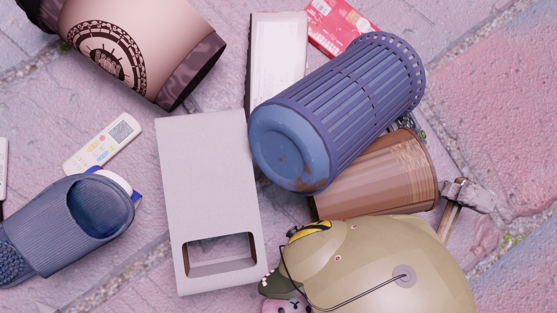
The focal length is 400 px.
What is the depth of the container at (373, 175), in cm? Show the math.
Edges: (306, 197), (436, 175)
Physical size: about 19.8 cm
Size in pixels = sqrt((436 - 306)^2 + (197 - 175)^2) = 132 px
Depth = focal length * physical size / size in pixels = 400 * 19.8 / 132 = 60.0 cm
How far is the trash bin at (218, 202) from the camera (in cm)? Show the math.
Edges: (199, 113), (224, 288)
Physical size: about 25.0 cm
Size in pixels = sqrt((224 - 199)^2 + (288 - 113)^2) = 177 px
Depth = focal length * physical size / size in pixels = 400 * 25.0 / 177 = 56.5 cm
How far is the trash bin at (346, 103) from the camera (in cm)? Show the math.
Edges: (259, 168), (419, 57)
Physical size: about 26.3 cm
Size in pixels = sqrt((419 - 259)^2 + (168 - 57)^2) = 195 px
Depth = focal length * physical size / size in pixels = 400 * 26.3 / 195 = 53.9 cm
